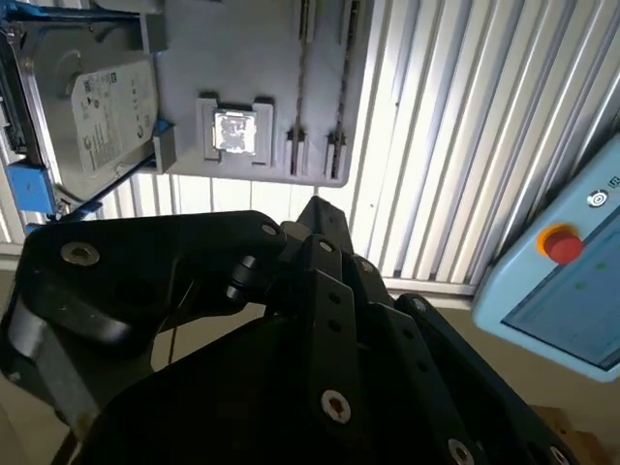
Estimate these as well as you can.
will need to grip the square silver chip at pixel <233, 125>, how wide is it
[1] 8 millimetres
[2] 4 millimetres
[3] 36 millimetres
[4] 17 millimetres
3
What's the z-distance of the square silver chip at pixel <233, 125> from the camera?
[1] 325 millimetres
[2] 181 millimetres
1
